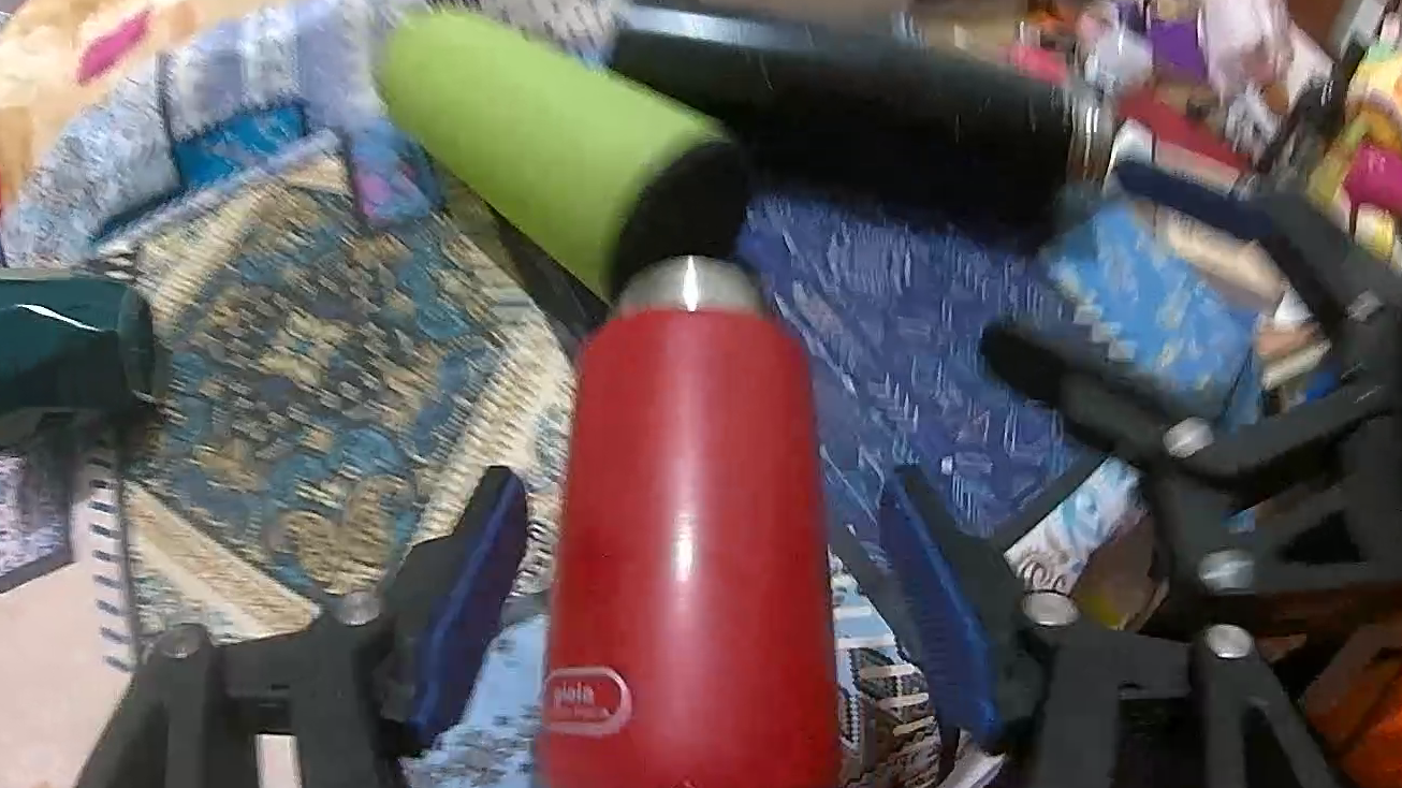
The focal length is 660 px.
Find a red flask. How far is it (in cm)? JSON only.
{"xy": [696, 563], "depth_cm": 10.5}
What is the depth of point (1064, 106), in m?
0.224
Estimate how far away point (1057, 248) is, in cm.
25.8
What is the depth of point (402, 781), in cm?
5.0
